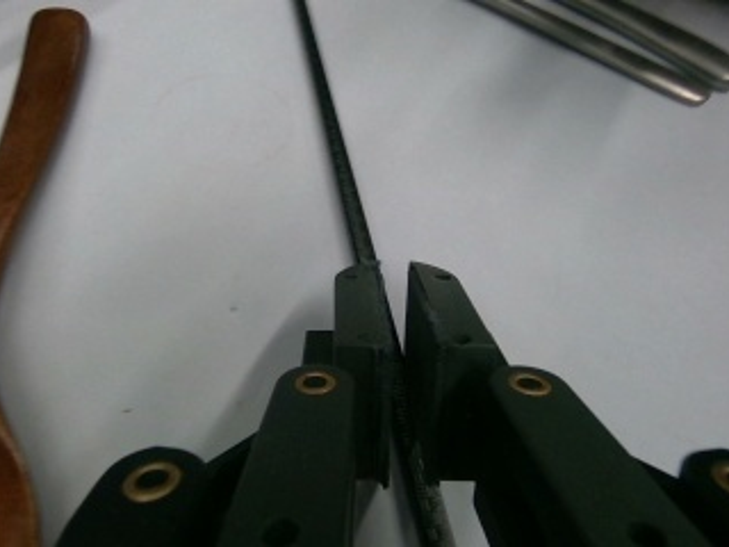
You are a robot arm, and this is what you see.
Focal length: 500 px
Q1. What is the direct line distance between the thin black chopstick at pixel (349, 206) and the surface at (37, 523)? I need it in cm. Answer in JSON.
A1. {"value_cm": 9.3}

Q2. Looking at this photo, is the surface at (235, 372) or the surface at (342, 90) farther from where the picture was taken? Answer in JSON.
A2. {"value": "surface at (342, 90)"}

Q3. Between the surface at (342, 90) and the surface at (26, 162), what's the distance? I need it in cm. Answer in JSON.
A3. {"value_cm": 9.0}

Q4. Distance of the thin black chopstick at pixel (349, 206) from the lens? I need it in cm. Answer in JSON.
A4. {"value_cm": 13.1}

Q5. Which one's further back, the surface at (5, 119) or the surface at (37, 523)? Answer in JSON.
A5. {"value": "surface at (5, 119)"}

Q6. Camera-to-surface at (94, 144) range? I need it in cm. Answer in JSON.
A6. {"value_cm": 12.9}

